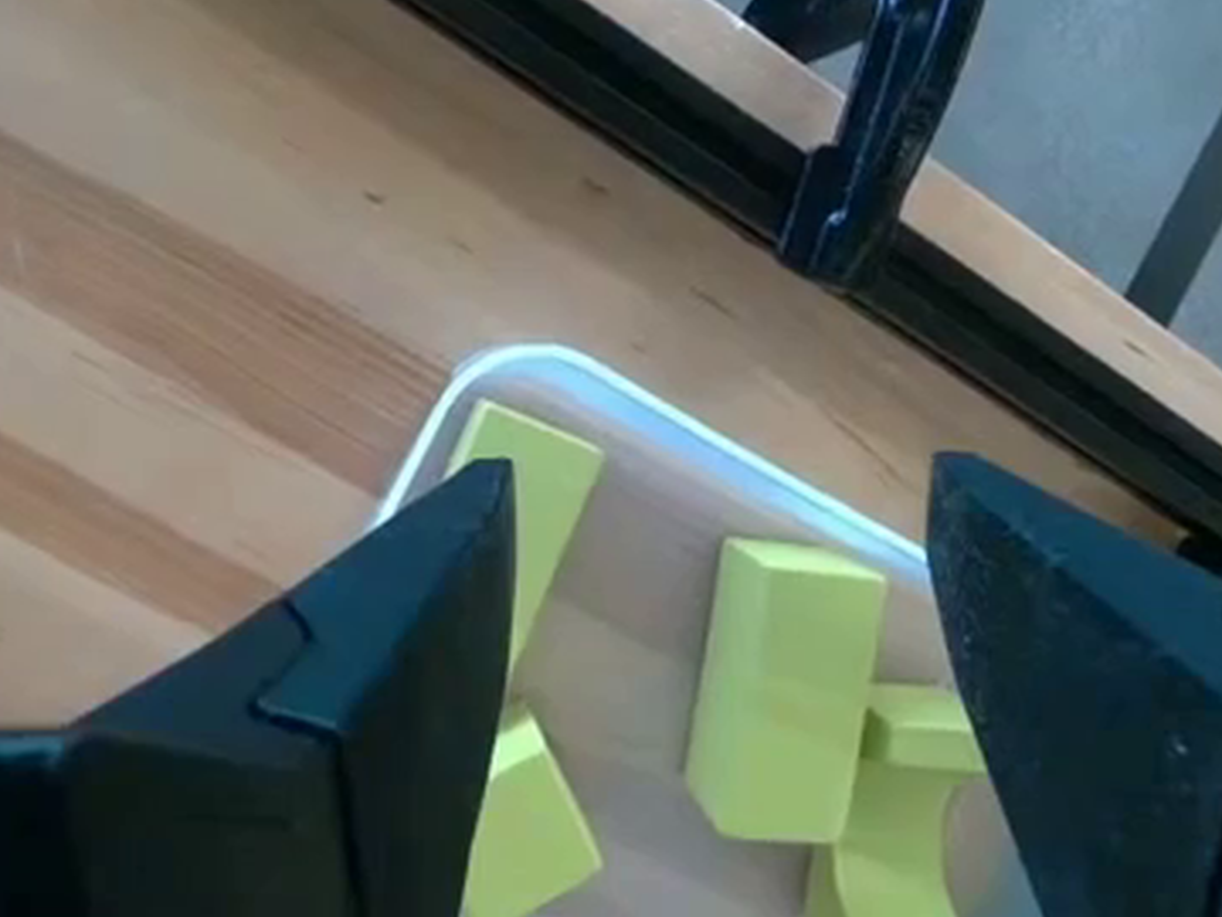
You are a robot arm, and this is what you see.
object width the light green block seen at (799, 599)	3.9 centimeters
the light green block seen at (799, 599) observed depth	24.9 centimeters
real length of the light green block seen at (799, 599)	6.6 centimeters
